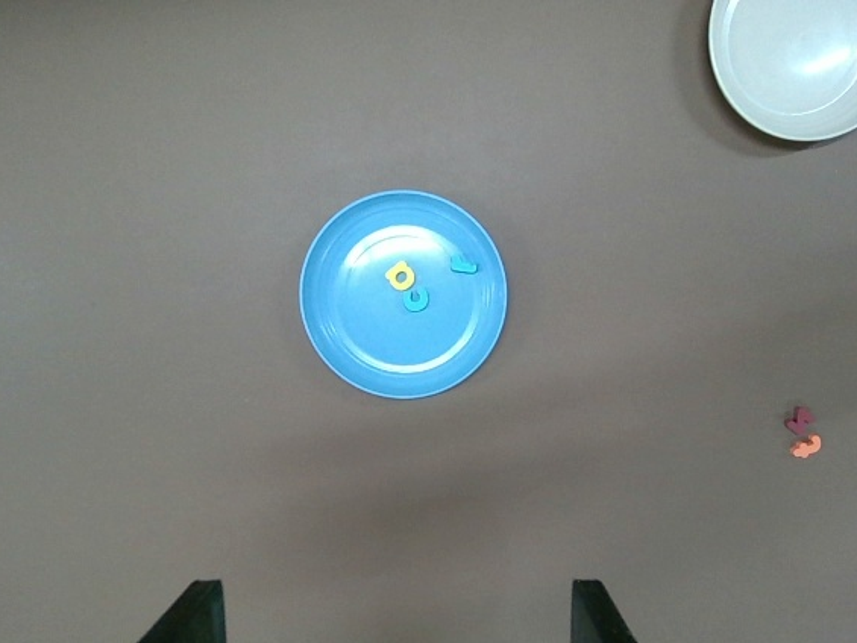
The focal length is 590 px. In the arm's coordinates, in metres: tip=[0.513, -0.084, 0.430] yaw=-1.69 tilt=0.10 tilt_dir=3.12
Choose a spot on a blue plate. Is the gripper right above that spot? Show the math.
Blue plate: pixel (404, 279)
Going straight down, the gripper lands at: (422, 352)
Offset right in the image ≈ -0.016 m
Offset up in the image ≈ 0.072 m
Image right, in the arm's axes = (cos(yaw), sin(yaw)) = (cos(-1.69), sin(-1.69)) = (-0.119, -0.993)
Image up, in the arm's axes = (-sin(yaw), cos(yaw)) = (0.993, -0.119)
Move = offset right × image right + offset up × image up = -0.016 × (-0.119, -0.993) + 0.072 × (0.993, -0.119) = (0.073, 0.007) m
New position = tip + move = (0.513, -0.084) + (0.073, 0.007) = (0.586, -0.077) m
Distance to move = √(0.073² + 0.007²) = 0.073 m
Lined up (within 0.02 m)? 0.073 ≥ 0.02, so no
